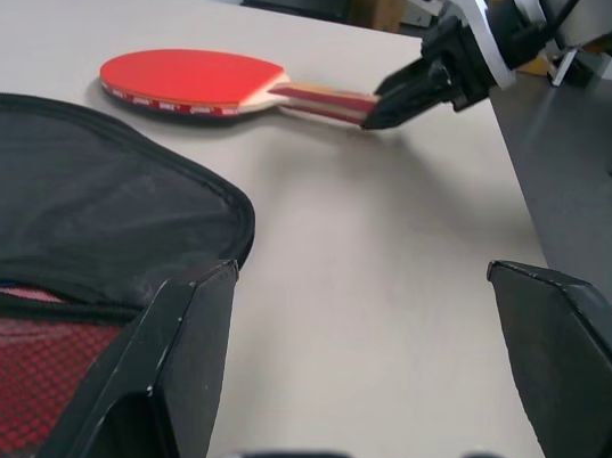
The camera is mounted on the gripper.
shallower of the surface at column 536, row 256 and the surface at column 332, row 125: surface at column 536, row 256
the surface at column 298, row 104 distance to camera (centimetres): 40
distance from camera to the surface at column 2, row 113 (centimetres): 35
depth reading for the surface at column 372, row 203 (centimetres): 32
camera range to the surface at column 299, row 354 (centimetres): 22
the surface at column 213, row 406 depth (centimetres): 8
